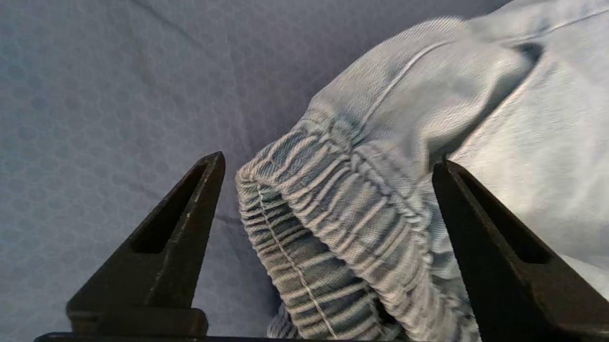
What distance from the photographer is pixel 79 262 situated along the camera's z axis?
133mm

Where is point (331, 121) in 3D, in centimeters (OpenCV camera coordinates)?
(1.2, -2.4, 13.9)

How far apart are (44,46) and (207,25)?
70mm

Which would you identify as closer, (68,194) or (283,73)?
(68,194)

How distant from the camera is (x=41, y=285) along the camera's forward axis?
12.7 cm

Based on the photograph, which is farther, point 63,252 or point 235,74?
point 235,74

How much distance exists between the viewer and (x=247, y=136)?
0.164 m

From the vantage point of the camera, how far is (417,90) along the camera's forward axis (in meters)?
0.147

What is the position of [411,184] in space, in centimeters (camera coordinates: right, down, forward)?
(4.5, 0.4, 13.0)

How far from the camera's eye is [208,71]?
157mm

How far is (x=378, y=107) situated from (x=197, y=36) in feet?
0.321

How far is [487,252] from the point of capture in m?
0.081

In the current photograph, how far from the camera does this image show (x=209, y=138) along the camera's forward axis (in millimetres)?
157

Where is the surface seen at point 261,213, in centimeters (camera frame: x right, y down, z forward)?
(-2.0, 1.8, 14.3)

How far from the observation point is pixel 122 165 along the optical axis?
142 millimetres

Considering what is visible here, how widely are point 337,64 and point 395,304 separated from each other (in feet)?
0.437

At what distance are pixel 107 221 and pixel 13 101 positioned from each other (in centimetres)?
6.1

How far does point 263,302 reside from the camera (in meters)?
0.164

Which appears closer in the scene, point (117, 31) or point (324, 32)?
point (117, 31)

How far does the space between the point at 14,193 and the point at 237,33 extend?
124mm
